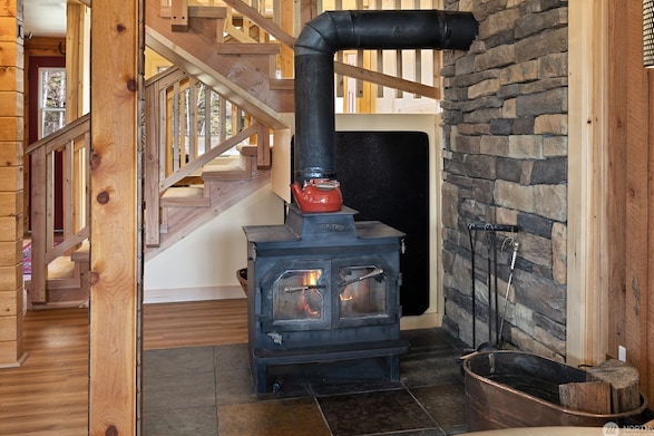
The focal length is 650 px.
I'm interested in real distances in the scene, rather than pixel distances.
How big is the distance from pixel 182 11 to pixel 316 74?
3.37ft

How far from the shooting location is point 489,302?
3291 mm

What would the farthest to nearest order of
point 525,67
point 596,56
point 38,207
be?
point 38,207 → point 525,67 → point 596,56

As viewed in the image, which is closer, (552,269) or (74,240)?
(552,269)

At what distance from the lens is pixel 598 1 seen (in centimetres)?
255

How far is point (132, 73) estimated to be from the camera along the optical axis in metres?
2.07

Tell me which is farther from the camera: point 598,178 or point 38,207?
point 38,207

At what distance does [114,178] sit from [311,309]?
144 centimetres

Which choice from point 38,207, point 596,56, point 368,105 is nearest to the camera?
point 596,56

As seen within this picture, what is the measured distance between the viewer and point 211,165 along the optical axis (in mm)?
6553

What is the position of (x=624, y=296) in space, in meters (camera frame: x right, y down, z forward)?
(1.16, 0.30, 2.53)

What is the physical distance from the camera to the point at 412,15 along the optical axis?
3614mm

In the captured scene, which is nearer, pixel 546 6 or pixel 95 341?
pixel 95 341

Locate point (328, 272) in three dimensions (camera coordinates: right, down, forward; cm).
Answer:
(1, 27, 318)

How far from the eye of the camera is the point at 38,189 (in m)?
4.75

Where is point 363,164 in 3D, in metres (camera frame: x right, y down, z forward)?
(0.24, -0.34, 4.15)

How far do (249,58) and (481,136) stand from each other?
1499 mm

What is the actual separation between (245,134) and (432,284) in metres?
1.95

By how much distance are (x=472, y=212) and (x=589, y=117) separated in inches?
48.2

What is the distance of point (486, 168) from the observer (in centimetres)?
357

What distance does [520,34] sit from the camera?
3133mm

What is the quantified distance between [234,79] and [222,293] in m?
1.95

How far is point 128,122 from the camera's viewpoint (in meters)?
2.08
